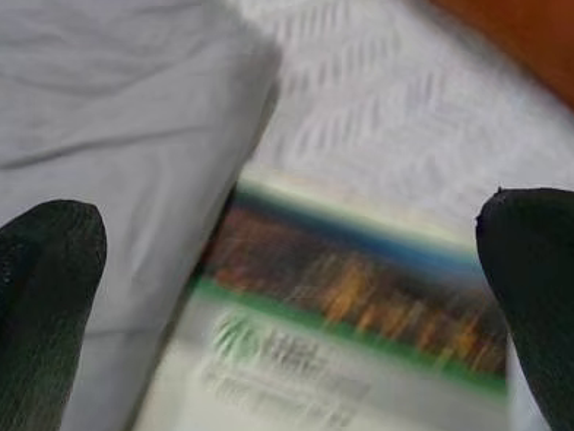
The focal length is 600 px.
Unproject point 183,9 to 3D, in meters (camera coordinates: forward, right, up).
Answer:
(0.539, -0.100, 0.196)

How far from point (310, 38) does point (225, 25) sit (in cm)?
8.8

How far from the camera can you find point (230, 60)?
1.347 ft

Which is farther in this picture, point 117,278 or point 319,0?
point 319,0

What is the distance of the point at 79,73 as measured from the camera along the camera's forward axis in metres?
0.455

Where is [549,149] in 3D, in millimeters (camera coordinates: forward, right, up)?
(496, 218, 55)

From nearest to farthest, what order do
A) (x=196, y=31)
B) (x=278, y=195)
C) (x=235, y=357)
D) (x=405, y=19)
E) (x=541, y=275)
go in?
1. (x=541, y=275)
2. (x=235, y=357)
3. (x=278, y=195)
4. (x=196, y=31)
5. (x=405, y=19)

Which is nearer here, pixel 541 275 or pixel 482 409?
pixel 541 275

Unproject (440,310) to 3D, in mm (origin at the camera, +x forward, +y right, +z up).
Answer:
(382, 96, -60)

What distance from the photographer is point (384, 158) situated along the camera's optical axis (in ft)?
1.517

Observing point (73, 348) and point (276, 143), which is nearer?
point (73, 348)

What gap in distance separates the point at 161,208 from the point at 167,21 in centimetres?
27.1

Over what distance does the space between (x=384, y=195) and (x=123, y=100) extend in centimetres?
19.9

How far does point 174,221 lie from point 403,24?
38.6 cm

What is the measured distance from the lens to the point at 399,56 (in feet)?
1.831

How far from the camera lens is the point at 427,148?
0.478m

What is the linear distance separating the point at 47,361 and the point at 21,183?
0.909 ft

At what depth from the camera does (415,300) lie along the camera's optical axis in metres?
0.382

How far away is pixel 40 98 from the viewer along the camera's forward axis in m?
0.424

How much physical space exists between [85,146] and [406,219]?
225 millimetres

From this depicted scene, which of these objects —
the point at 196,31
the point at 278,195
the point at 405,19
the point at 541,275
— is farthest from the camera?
the point at 405,19

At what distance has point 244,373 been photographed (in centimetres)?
33.3

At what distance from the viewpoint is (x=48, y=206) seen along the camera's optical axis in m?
0.093
